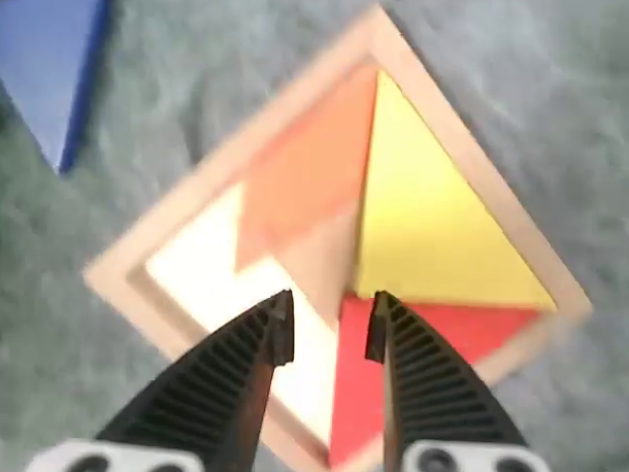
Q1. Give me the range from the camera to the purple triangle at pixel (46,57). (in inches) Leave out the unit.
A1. 5.2

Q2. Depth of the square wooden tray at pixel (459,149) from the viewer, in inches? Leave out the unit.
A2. 5.5

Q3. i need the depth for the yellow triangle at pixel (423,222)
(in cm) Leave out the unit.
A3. 14.6

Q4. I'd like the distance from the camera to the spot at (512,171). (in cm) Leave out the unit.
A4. 15.0

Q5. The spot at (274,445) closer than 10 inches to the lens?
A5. yes

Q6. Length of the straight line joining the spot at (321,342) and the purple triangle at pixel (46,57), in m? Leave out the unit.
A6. 0.121

